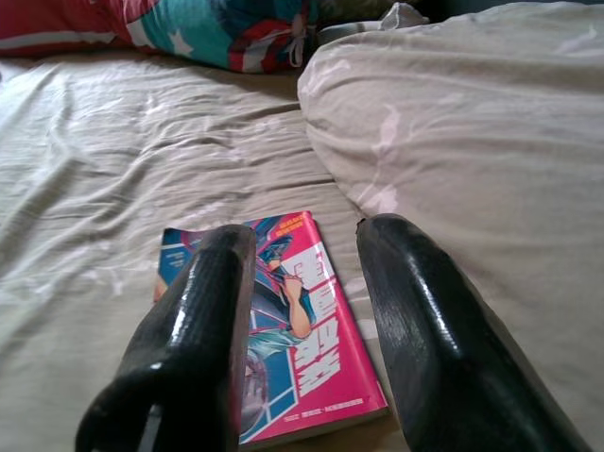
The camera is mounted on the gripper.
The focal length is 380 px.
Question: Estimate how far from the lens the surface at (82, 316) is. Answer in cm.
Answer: 30.3 centimeters

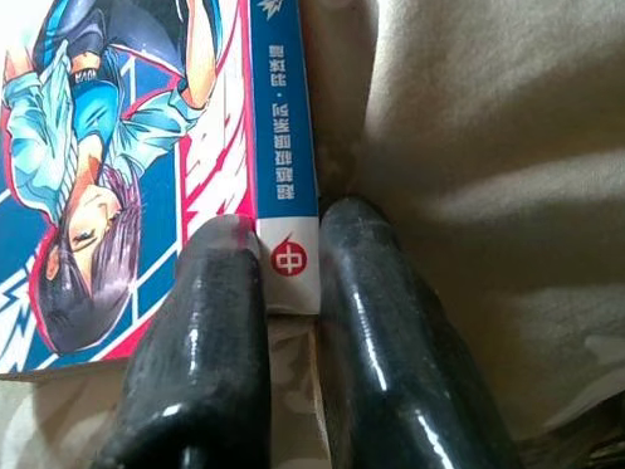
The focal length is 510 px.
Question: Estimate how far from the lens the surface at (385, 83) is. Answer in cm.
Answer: 8.5 centimeters

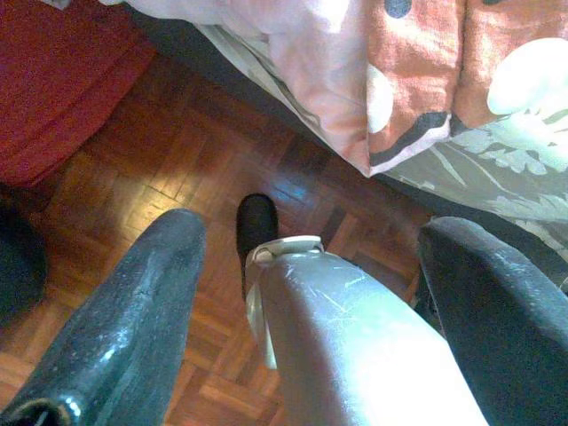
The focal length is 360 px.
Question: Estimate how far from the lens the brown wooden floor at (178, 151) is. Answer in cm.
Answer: 60.9 centimeters

